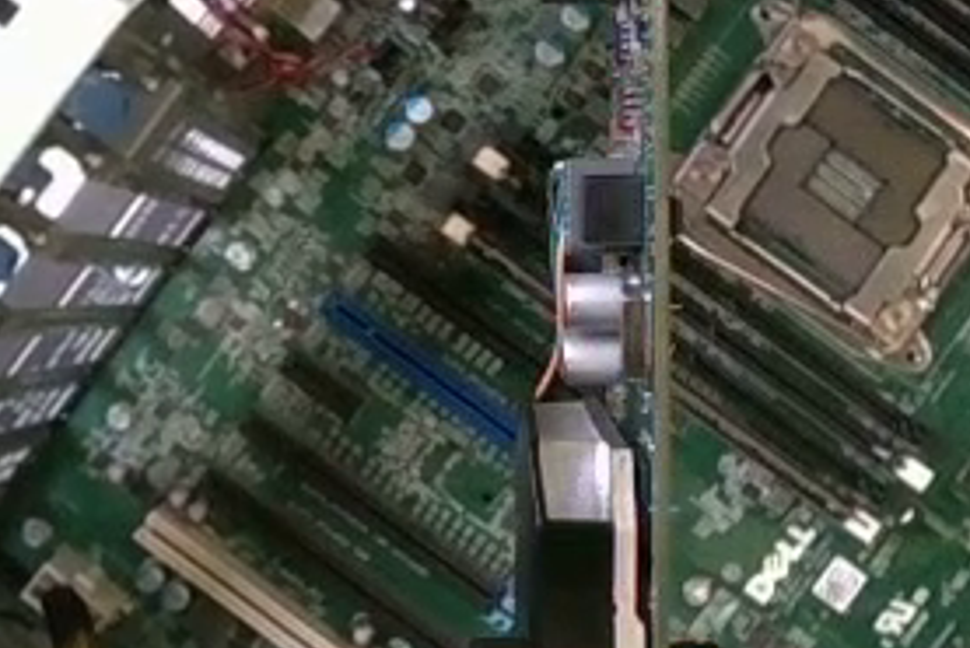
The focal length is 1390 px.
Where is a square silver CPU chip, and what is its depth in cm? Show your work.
Location: (838, 190)
Endpoints: (722, 112), (967, 254)
Size in the image = sqrt((967 - 722)^2 + (254 - 112)^2) = 283 px
Physical size ≈ 8.2 cm
Depth = focal length * physical size / size in the image = 1390 * 8.2 / 283 = 40.3 cm
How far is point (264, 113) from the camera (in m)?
0.392
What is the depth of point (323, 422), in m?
0.400
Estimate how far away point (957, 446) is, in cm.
40.2
